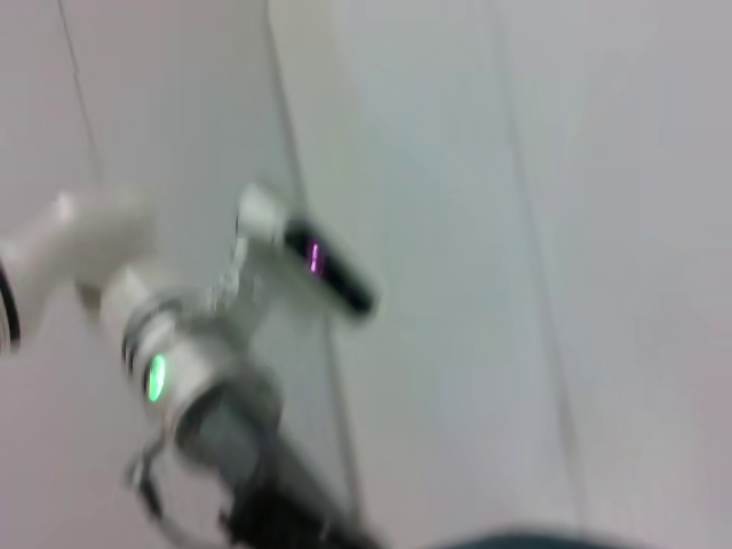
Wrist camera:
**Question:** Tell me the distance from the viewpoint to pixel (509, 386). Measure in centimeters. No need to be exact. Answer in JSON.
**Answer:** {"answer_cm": 74}

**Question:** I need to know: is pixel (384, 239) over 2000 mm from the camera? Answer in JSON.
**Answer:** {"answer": false}

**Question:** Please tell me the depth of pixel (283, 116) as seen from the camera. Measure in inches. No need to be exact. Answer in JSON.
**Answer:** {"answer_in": 51}

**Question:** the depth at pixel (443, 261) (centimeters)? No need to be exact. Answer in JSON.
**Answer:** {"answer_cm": 82}

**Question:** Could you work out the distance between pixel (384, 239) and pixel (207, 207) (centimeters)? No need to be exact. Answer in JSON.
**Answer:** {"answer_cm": 45}

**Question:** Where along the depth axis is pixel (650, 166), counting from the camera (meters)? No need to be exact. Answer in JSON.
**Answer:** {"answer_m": 0.49}

